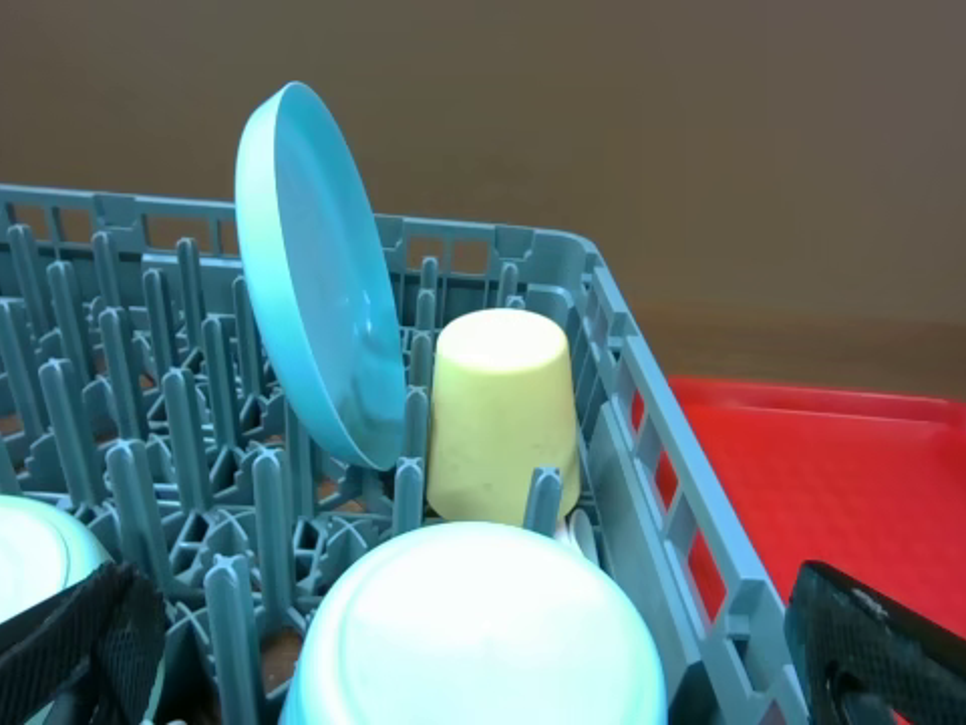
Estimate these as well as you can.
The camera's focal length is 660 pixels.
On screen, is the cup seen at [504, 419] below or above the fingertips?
In the photo, the cup seen at [504, 419] is above the fingertips.
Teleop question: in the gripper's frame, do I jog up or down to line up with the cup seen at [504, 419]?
You'd move down.
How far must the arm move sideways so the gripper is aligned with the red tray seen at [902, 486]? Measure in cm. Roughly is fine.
It's 27 cm right.
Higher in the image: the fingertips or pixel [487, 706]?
In the image, the fingertips appear higher than pixel [487, 706].
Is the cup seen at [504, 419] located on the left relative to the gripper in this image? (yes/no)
No
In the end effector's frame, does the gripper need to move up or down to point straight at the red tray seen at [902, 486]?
You'd move down.
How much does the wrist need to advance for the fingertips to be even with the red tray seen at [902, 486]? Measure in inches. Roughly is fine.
Still 10 in.
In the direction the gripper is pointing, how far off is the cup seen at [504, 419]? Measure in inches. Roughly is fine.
6 in or so.
